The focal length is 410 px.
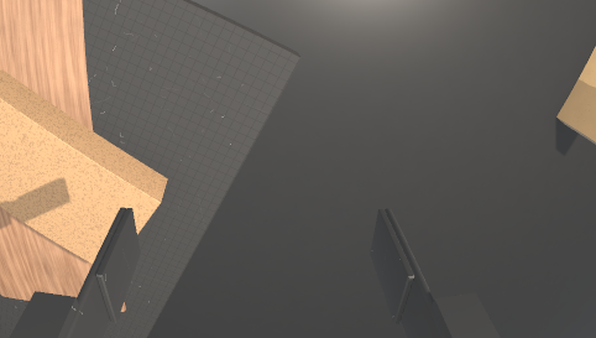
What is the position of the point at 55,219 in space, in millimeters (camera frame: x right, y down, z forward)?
(-247, 57, 367)

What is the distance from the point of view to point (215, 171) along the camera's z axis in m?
0.418

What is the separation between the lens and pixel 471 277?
5.412 feet

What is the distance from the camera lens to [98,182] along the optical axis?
0.353 m

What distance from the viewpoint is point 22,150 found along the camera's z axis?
32.6 cm

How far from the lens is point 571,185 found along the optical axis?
1.503 m

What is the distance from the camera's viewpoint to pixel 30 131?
1.047ft

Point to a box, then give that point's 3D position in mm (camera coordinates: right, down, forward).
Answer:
[50,167], at (-234, 3, 339)

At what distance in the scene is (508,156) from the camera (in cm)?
136.9

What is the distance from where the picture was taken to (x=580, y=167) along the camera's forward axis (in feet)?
4.813
